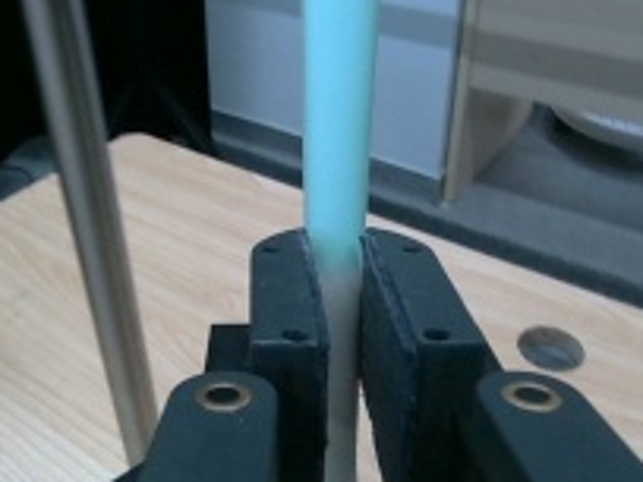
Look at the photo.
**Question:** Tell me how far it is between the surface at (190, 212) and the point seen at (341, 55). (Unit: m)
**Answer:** 0.62 m

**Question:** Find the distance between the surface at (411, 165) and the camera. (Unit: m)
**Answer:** 1.74 m

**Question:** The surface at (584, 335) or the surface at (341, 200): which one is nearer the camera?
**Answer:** the surface at (341, 200)

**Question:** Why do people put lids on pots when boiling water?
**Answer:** A lid traps heat, so the water boils faster.

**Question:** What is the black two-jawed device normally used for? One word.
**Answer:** Gripping

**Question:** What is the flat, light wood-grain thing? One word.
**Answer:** Table

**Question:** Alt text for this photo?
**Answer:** A black gripper holds an upright light-blue stick above a wooden tabletop.

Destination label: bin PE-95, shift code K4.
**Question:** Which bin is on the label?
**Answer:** The label gives bin PE-95.

